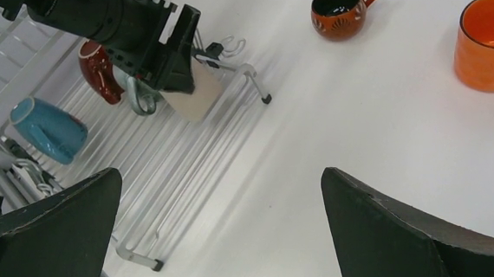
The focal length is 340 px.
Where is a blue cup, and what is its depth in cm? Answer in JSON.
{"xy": [54, 132], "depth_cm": 54.4}
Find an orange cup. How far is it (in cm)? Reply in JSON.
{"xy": [480, 58], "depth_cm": 37.5}
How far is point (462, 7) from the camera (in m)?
0.489
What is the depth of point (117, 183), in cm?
14.4
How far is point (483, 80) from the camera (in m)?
0.400
